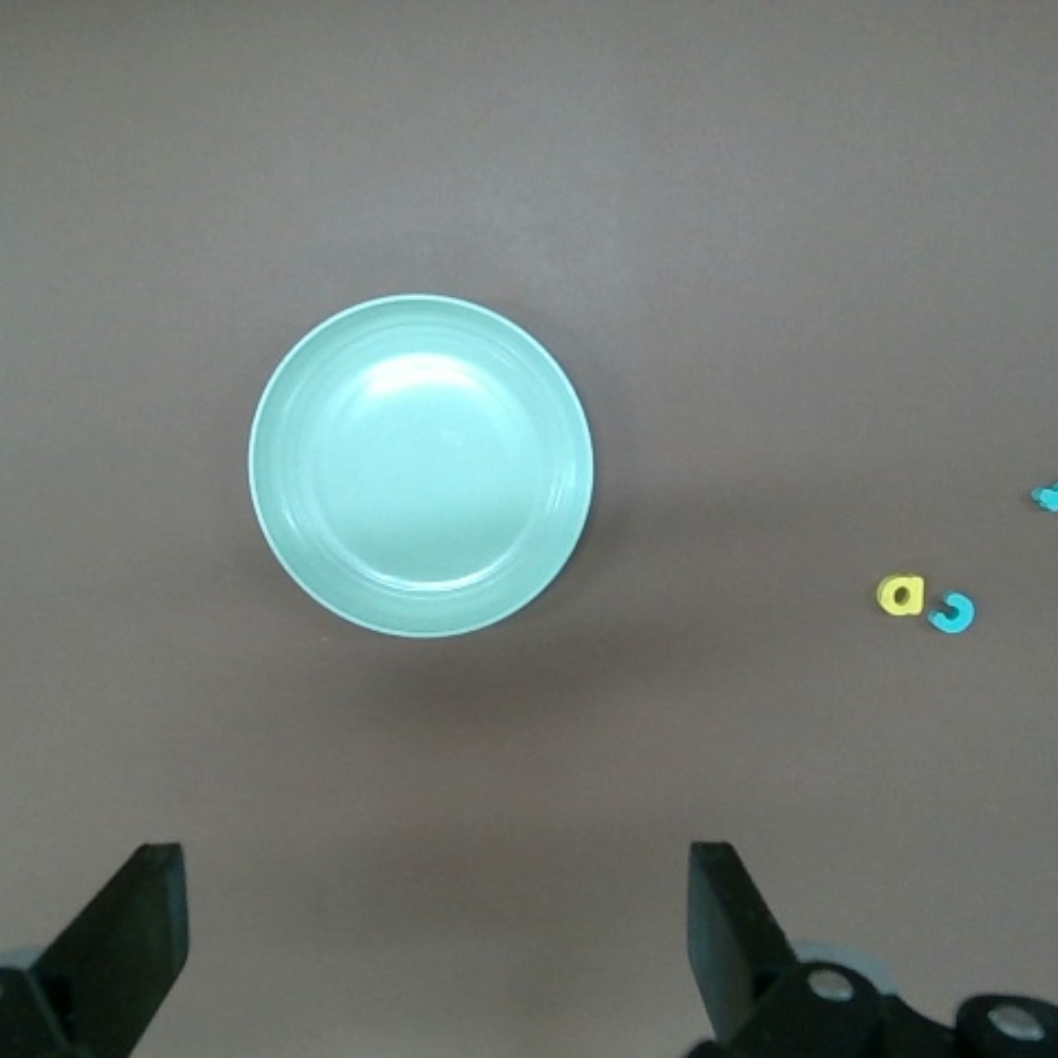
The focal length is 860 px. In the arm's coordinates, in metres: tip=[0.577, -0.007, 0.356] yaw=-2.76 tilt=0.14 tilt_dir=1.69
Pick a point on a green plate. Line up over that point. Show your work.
Green plate: at (424, 463)
Going straight down, the gripper lands at: (498, 509)
Offset right in the image ≈ -0.044 m
Offset up in the image ≈ 0.028 m
Image right, in the arm's axes = (cos(yaw), sin(yaw)) = (cos(-2.76), sin(-2.76)) = (-0.928, -0.372)
Image up, in the arm's axes = (-sin(yaw), cos(yaw)) = (0.372, -0.928)
Move = offset right × image right + offset up × image up = -0.044 × (-0.928, -0.372) + 0.028 × (0.372, -0.928) = (0.051, -0.010) m
Goal = tip + move = (0.577, -0.007) + (0.051, -0.010) = (0.628, -0.017) m
Length of the move = √(0.051² + (-0.010)²) = 0.052 m
Lined up before moving (within 0.02 m)? 0.052 ≥ 0.02, so no
